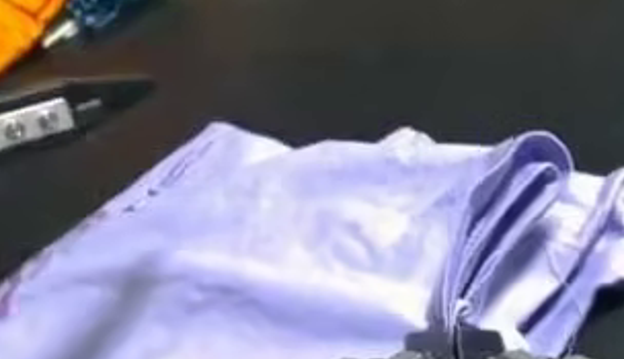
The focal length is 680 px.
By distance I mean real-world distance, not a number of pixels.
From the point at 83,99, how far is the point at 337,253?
105 millimetres

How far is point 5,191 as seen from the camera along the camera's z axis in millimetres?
551

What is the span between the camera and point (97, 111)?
24.6 centimetres

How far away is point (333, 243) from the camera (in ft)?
0.878

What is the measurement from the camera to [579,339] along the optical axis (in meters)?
0.243

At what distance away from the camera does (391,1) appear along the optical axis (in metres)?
0.577

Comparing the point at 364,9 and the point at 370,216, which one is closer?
the point at 370,216

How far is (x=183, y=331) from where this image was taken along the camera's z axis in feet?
0.847

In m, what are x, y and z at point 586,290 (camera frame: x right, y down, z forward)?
(0.103, 0.042, 0.243)

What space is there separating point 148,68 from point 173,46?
0.046 meters

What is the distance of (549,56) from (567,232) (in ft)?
0.623

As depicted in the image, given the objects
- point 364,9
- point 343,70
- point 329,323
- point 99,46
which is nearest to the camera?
point 329,323

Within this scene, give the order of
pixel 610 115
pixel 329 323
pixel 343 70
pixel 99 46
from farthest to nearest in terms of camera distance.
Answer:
pixel 99 46 > pixel 343 70 > pixel 610 115 > pixel 329 323

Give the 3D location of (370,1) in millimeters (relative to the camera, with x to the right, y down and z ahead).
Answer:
(53, -158, 596)

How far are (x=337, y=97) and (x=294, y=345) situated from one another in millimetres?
243

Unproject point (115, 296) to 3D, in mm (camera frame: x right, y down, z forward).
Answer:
(-76, 46, 283)

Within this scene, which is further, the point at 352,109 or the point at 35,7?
the point at 35,7

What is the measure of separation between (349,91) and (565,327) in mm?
263

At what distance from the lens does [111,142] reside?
1.817 feet

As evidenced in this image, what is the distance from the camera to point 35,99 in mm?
238

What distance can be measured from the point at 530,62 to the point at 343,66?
0.151 metres

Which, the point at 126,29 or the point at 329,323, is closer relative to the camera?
the point at 329,323

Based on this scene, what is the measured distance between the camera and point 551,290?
250 mm
